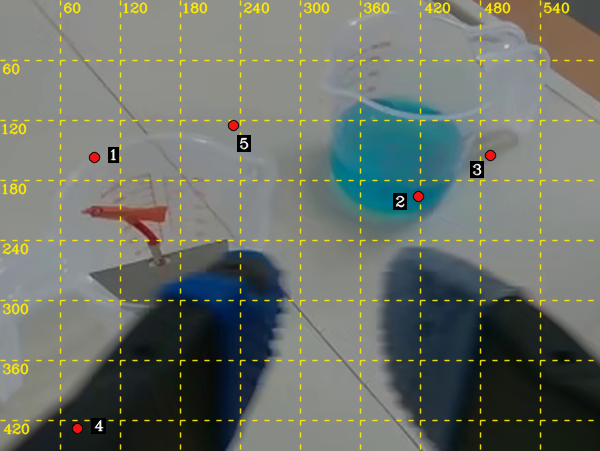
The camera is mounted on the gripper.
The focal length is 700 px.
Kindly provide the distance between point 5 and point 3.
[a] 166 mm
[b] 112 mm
a

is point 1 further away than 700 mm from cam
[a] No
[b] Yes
a

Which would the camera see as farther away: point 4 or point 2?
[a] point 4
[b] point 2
b

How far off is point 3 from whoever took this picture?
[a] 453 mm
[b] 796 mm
a

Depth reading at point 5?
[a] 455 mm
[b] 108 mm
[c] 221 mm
a

